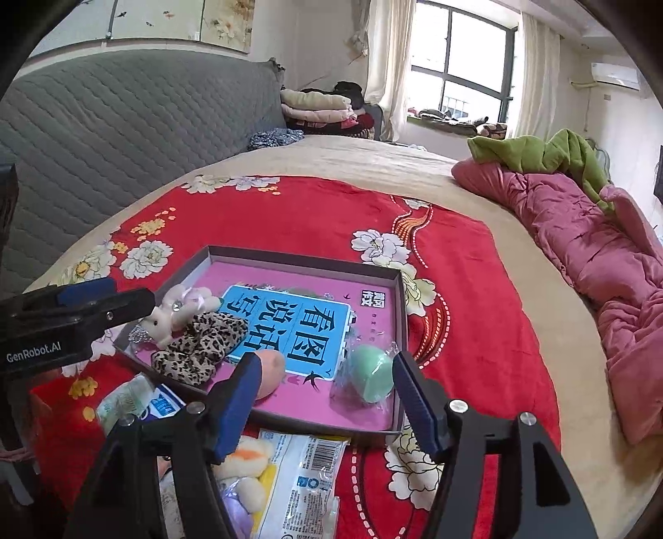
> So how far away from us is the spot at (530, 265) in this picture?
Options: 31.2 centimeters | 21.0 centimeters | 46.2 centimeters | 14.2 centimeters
46.2 centimeters
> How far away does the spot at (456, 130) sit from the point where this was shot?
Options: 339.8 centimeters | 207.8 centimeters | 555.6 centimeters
207.8 centimeters
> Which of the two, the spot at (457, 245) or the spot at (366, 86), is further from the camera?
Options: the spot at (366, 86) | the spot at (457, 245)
the spot at (366, 86)
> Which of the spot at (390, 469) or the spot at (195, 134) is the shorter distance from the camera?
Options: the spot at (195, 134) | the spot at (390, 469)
the spot at (390, 469)
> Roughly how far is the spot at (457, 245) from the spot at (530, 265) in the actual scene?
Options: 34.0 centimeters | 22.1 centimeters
22.1 centimeters
